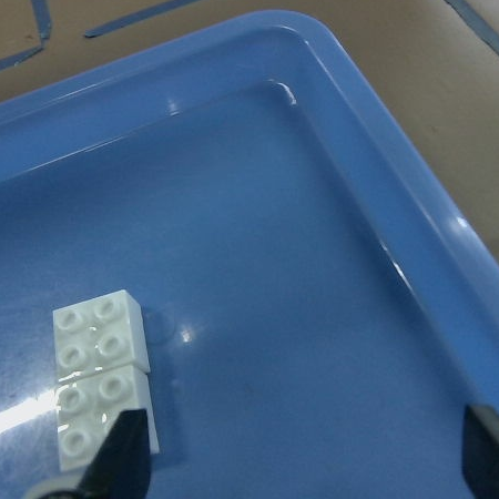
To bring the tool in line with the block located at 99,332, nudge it left.
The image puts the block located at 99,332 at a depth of 223 millimetres.
